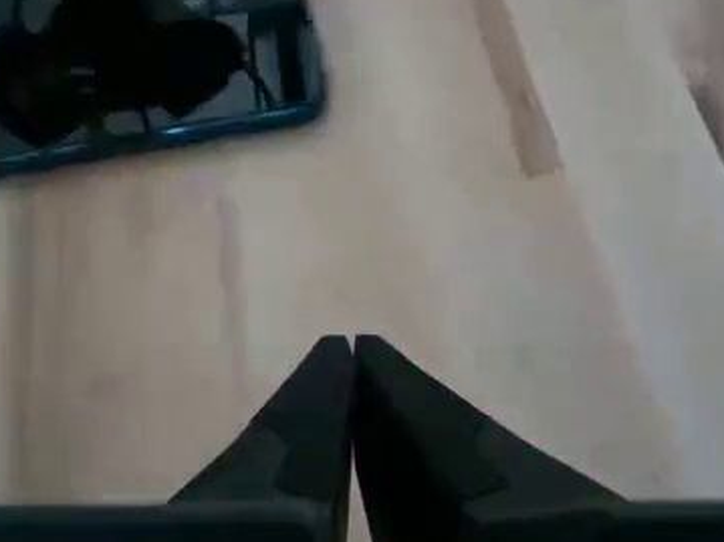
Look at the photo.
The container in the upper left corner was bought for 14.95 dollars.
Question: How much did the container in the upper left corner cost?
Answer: It cost 14.95 dollars.

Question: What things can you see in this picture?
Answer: Wooden surface, dark basket-like frame, black items, gripper fingers

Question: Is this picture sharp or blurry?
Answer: Blurry, with soft detail

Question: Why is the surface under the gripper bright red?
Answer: It isn't red; it's pale wood.

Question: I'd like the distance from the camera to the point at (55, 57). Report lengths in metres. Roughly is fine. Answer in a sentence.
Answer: The depth of the point at (55, 57) is 0.19 meters.

